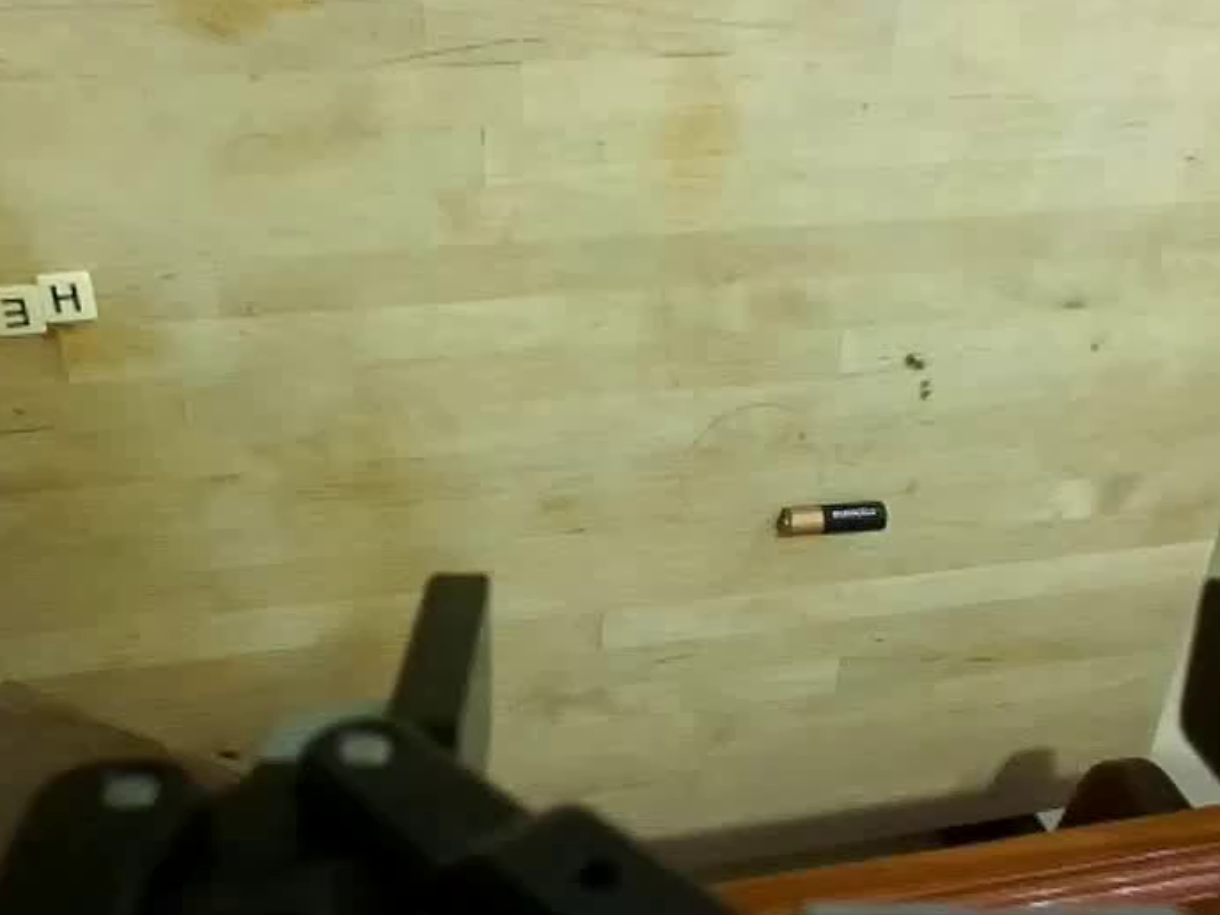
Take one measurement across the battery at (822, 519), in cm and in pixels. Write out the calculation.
True size ≈ 5.5 cm
Edge pixels: (775, 522), (886, 516)
Apparent size = sqrt((886 - 775)^2 + (522 - 516)^2) = 111 px
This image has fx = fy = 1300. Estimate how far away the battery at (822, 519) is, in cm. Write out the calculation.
Distance from the camera = focal length * true size / apparent size = 1300 * 5.5 / 111 = 64.4 cm
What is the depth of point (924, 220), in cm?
55.1
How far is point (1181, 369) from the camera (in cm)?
62.2
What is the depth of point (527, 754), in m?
0.654
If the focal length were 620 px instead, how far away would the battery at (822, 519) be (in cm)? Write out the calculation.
Distance from the camera = focal length * true size / apparent size = 620 * 5.5 / 111 = 30.7 cm
